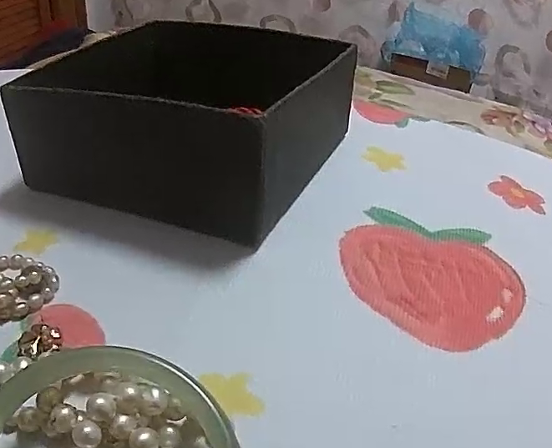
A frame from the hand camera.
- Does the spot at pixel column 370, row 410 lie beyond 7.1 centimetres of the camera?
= Yes.
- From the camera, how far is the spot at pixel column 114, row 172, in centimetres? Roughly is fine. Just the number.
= 21
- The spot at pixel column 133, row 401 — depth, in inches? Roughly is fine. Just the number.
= 5
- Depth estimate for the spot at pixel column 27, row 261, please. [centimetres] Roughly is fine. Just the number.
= 19
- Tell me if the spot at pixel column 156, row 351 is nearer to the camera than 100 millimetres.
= No.
